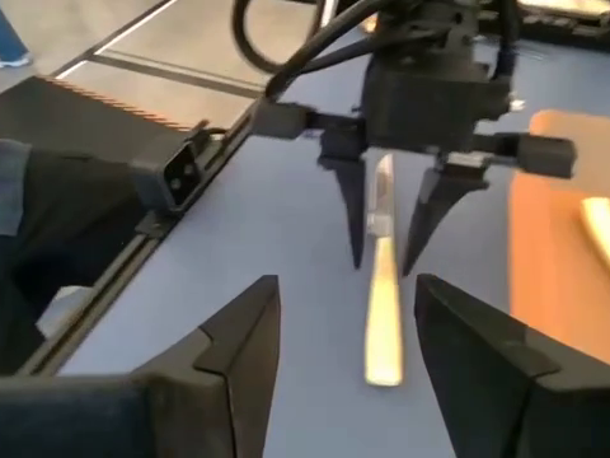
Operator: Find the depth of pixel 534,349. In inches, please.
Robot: 2.6 inches.
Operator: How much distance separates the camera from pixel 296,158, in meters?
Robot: 0.383 meters.
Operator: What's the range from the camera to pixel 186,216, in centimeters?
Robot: 33.7 centimeters.
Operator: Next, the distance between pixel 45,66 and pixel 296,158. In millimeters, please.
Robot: 2192 millimeters.
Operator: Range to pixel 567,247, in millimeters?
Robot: 311 millimeters.
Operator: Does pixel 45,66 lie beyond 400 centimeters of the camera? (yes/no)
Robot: No.
